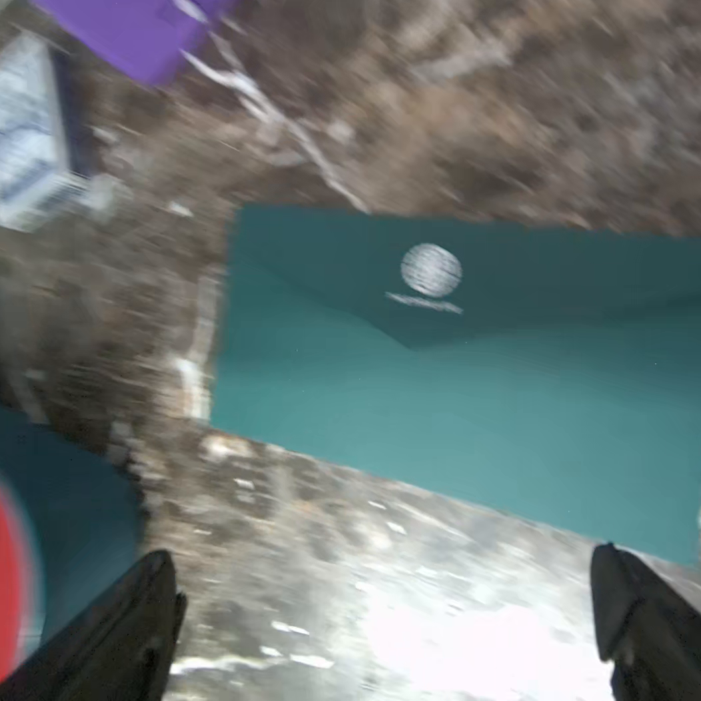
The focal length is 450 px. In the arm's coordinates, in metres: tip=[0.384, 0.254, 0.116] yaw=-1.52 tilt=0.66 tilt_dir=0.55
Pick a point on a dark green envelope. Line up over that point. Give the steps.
Dark green envelope: at (538, 402)
Spot straight below the gripper: (468, 467)
Error right in the image ≈ 0.028 m
Error up in the image ≈ 0.027 m
Image right, in the arm's axes = (cos(yaw), sin(yaw)) = (cos(-1.52), sin(-1.52)) = (0.051, -0.999)
Image up, in the arm's axes = (-sin(yaw), cos(yaw)) = (0.999, 0.051)
Move = error right × image right + error up × image up = 0.028 × (0.051, -0.999) + 0.027 × (0.999, 0.051) = (0.028, -0.027) m
New position = tip + move = (0.384, 0.254) + (0.028, -0.027) = (0.412, 0.227) m
Length of the move = √(0.028² + (-0.027)²) = 0.039 m
Already lined up (within 0.02 m)? 0.039 ≥ 0.02, so no
